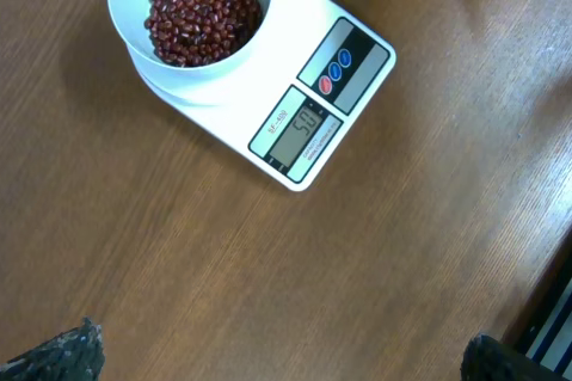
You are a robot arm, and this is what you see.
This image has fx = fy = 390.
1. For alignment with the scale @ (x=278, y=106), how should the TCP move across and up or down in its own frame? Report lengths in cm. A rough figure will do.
1 centimeter to the left; 1 centimeter up
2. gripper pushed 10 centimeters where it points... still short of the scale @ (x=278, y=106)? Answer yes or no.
yes
